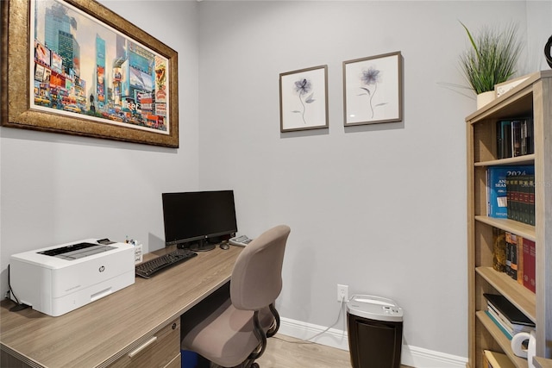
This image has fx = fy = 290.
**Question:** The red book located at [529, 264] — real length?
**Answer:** Approximately 0.21 meters.

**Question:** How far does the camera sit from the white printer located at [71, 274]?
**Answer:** Approximately 1.06 meters.

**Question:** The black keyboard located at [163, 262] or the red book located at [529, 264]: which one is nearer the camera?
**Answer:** The red book.

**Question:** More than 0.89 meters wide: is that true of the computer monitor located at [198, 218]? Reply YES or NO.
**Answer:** NO.

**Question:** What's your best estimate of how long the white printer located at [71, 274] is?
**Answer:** Approximately 0.48 meters.

